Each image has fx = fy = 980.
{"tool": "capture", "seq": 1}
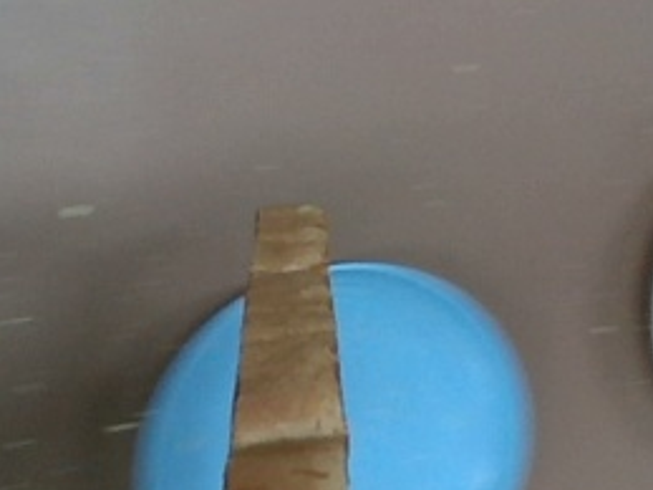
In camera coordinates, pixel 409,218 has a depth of 0.505 m.
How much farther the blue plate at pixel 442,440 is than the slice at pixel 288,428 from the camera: 0.372 m.
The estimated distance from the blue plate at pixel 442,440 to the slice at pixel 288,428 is 0.385 m.
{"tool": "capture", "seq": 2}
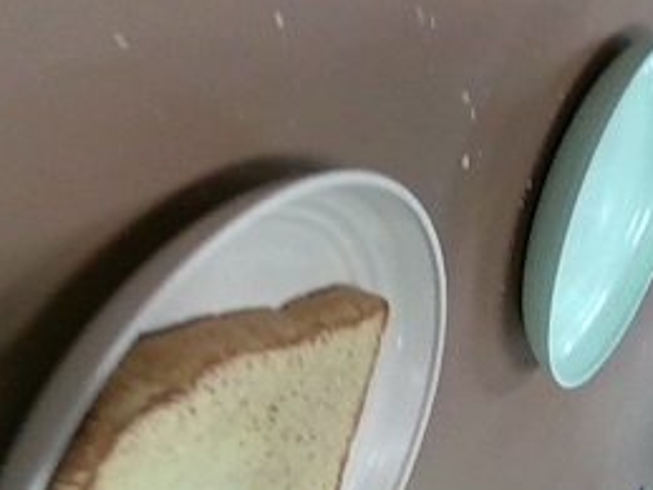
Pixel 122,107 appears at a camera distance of 0.226 m.
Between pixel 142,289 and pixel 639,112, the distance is 0.380 m.
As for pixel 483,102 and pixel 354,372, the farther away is pixel 483,102.
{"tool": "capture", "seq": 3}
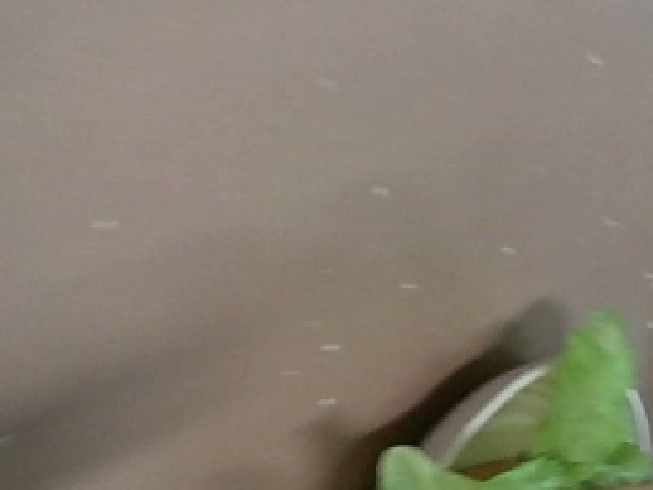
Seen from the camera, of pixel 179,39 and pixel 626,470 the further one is pixel 626,470.
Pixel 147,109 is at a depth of 0.237 m.
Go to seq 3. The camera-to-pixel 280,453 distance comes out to 0.300 m.
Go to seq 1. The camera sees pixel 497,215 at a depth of 0.520 m.
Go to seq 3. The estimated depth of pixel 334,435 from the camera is 0.317 m.
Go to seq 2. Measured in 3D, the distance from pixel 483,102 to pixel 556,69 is 0.068 m.
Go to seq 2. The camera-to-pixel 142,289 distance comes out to 0.224 m.
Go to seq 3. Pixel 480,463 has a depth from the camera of 0.333 m.
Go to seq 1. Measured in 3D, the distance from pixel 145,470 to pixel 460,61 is 0.254 m.
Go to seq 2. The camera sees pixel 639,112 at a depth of 0.528 m.
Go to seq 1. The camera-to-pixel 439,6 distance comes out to 0.491 m.
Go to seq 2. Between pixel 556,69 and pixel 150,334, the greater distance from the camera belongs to pixel 556,69.
